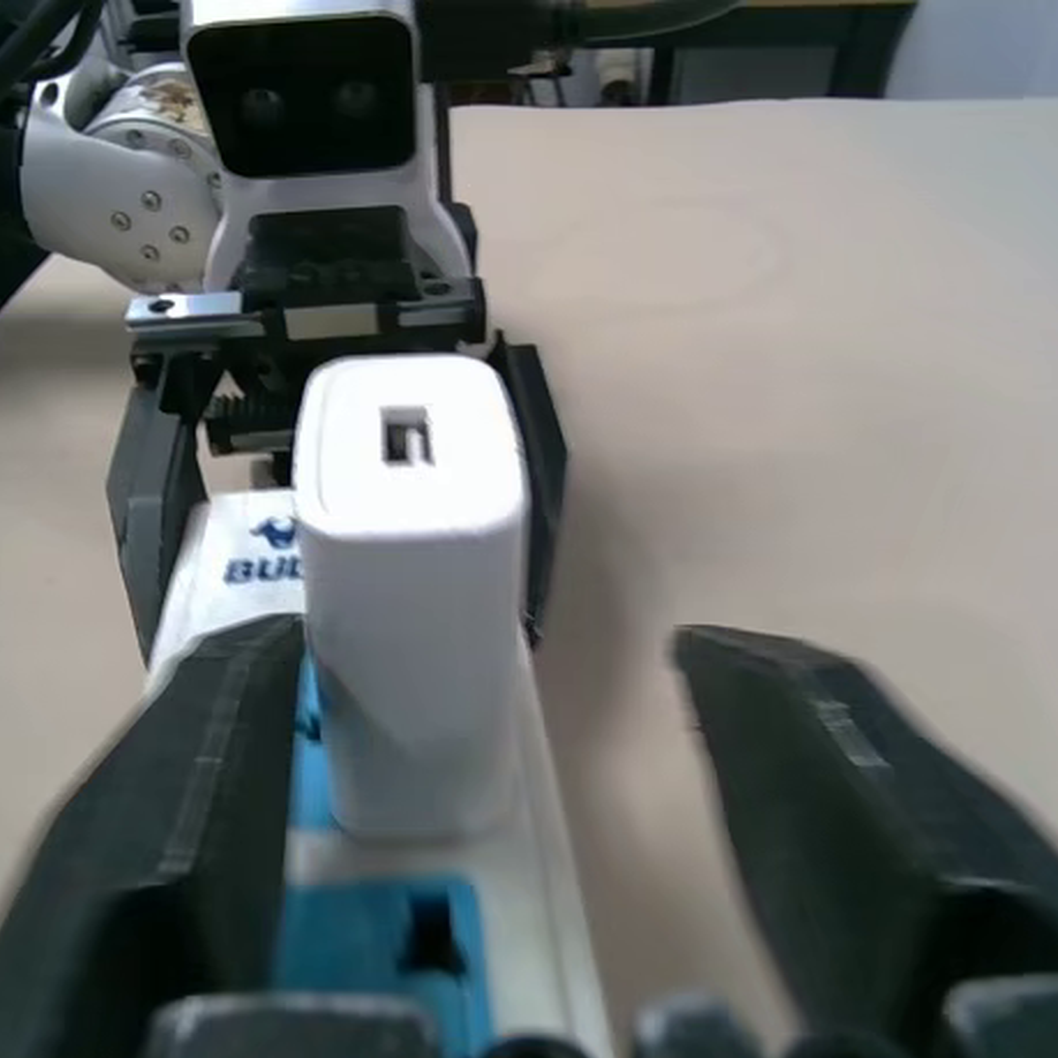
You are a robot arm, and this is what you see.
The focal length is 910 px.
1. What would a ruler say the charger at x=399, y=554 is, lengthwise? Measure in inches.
2.5 in.
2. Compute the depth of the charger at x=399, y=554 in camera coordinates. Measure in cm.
9.6 cm.
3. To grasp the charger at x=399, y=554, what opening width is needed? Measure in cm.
2.4 cm.
